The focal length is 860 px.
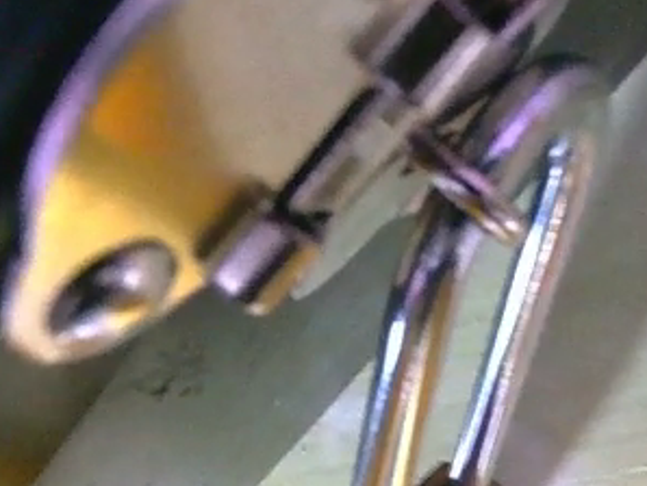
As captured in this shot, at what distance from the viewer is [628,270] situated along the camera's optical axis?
0.319ft

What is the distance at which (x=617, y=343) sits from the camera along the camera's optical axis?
3.85 inches

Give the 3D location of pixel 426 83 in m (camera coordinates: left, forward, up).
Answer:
(-0.006, 0.051, 0.009)

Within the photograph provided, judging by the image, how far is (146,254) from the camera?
1.89 inches

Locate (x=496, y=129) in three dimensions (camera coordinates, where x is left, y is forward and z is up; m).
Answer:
(-0.012, 0.058, 0.008)

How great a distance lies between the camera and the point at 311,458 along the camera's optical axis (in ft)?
0.377

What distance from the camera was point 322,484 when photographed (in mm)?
114

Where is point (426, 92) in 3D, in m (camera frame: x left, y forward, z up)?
(-0.006, 0.052, 0.009)

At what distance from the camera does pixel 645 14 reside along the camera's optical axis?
8.5cm

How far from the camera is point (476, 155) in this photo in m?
0.057

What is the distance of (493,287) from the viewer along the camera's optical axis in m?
0.103

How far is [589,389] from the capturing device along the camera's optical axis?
9.9 cm
